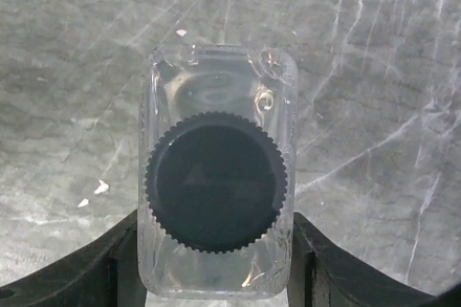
What's the range from the camera to the black cap? [cm]

11.3 centimetres

What's the minimum gripper opening that fits around the black cap? [cm]

3.8 centimetres

